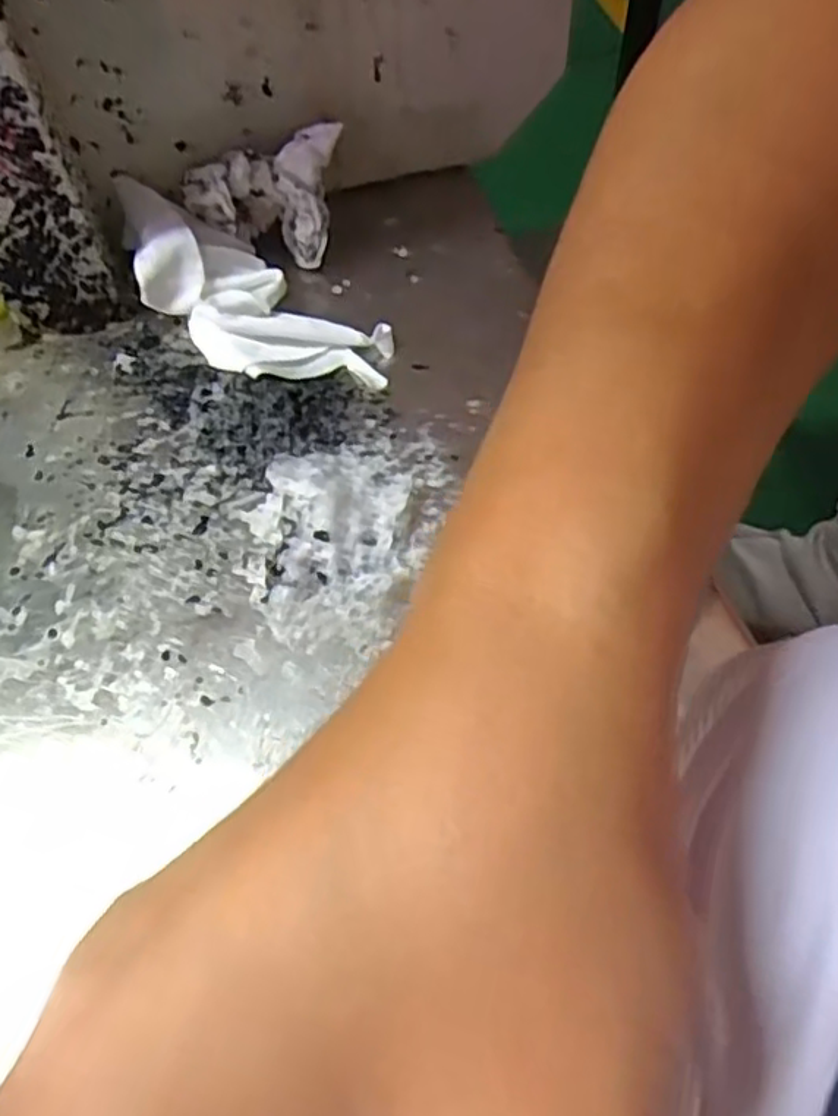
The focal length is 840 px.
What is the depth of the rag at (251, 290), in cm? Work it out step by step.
Opposite edges: (126, 237), (386, 387)
Real span ≈ 11.0 cm
Span in pixels = √((386 - 126)² + (387 - 237)²) = 300 px
Distance from the camera = focal length × real span / span in pixels = 840 × 11.0 / 300 = 30.8 cm
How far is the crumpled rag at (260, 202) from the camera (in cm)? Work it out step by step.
Opposite edges: (180, 196), (324, 196)
Real span ≈ 5.6 cm
Span in pixels = 324 - 180 = 144 px
Distance from the camera = focal length × real span / span in pixels = 840 × 5.6 / 144 = 32.7 cm
